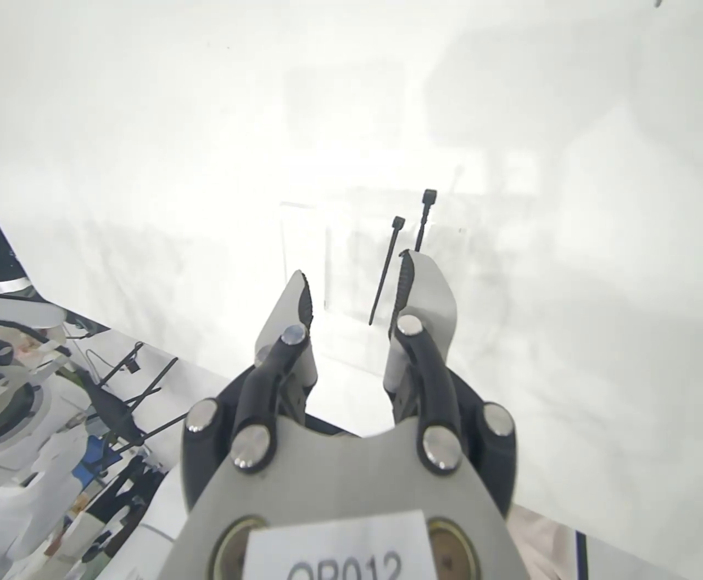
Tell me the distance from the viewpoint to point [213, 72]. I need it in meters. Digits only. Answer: 0.160
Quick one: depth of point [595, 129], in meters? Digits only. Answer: 0.102
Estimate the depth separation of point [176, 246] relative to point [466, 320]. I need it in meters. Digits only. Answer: 0.094
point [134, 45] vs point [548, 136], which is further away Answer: point [134, 45]
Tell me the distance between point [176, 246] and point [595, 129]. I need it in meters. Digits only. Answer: 0.318
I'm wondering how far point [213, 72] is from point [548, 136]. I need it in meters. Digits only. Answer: 0.199
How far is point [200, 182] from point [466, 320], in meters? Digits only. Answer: 0.229
